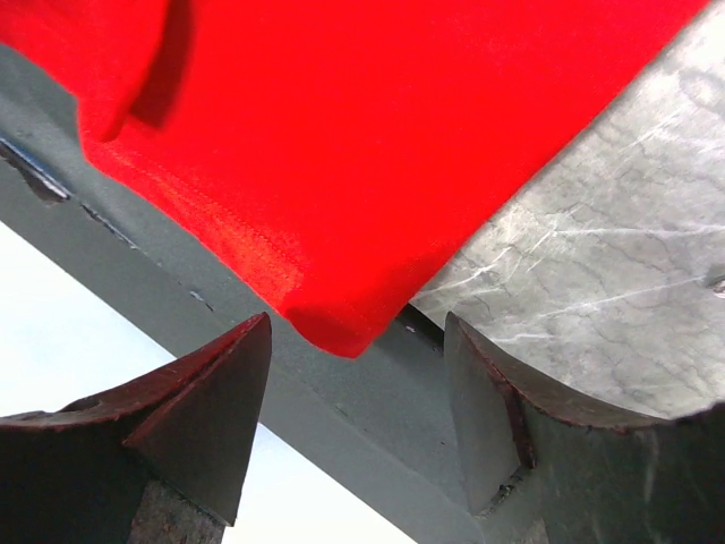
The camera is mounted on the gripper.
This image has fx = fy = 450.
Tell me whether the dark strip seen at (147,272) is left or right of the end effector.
left

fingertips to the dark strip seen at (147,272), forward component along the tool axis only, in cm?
4.2 cm

